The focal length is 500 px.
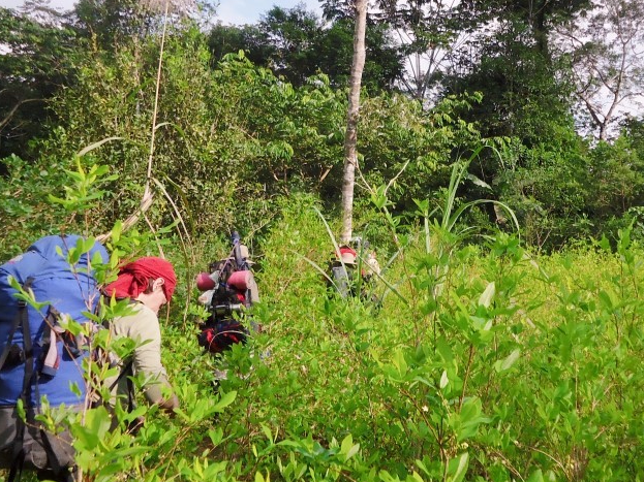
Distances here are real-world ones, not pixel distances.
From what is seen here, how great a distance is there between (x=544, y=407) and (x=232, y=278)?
248 cm

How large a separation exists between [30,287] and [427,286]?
3.82ft

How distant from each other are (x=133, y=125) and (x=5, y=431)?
6.17m

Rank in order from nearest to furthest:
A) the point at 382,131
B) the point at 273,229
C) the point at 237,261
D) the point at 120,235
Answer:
the point at 120,235 → the point at 237,261 → the point at 273,229 → the point at 382,131

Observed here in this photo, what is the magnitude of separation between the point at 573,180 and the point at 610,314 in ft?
34.0

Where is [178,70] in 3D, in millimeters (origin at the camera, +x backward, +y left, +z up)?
(-7668, 2088, 2553)

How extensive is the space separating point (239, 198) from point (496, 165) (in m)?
6.49

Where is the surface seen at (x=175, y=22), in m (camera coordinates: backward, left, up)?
(-6.41, 1.79, 2.75)

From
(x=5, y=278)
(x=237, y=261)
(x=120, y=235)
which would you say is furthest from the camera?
(x=237, y=261)

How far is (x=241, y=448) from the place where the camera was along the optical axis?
5.89ft

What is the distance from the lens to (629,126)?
14.2m

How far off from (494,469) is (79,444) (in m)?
0.92

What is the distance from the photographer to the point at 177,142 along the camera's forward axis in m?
7.69

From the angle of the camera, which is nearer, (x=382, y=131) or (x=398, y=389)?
(x=398, y=389)

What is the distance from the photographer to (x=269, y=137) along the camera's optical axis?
961 centimetres

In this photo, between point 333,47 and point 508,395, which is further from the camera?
point 333,47

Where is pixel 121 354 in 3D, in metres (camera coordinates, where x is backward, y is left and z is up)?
(-1.24, 0.45, -0.26)

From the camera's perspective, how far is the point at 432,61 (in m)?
15.1

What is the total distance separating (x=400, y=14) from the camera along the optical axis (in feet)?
50.7

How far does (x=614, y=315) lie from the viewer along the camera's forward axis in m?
1.56

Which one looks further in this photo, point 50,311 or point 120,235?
point 50,311

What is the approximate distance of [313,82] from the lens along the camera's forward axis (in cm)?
984

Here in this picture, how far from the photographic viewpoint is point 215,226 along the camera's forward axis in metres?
7.17
